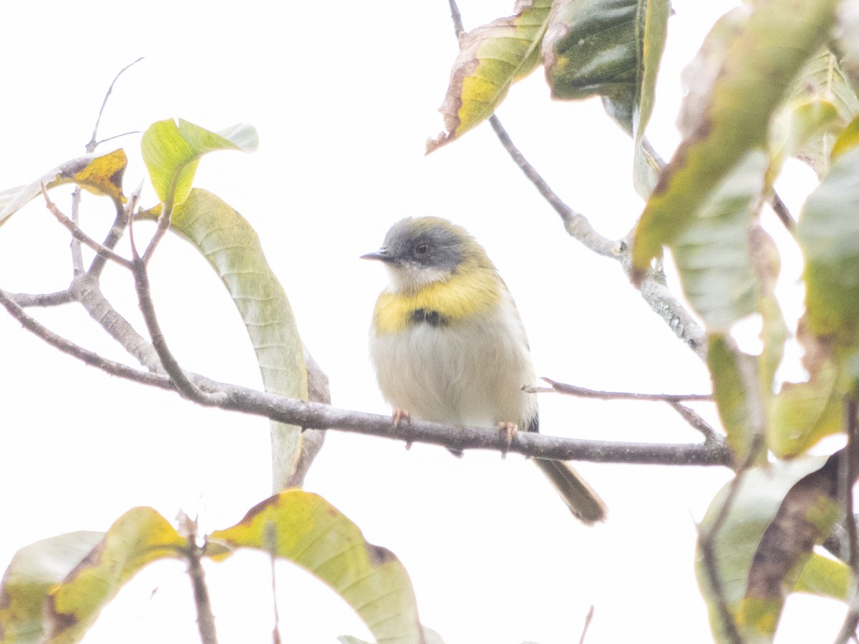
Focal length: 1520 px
Who's closer to the camera, point [772, 552] or the green leaf near [253, 309]?

Point [772, 552]

Which of these two is further from the camera: point [400, 383], the thin twig near [620, 395]?

Point [400, 383]

Distance, point [393, 360] to the green leaf near [253, 309]?

8.3 inches

Does point [695, 156] fall at a range of less than 19 inches from the camera?

Yes

What's the depth to point [393, 360]?

27.6 inches

How far apart, point to point, are point [695, 156] and the thin twig near [620, 395]?

5.6 inches

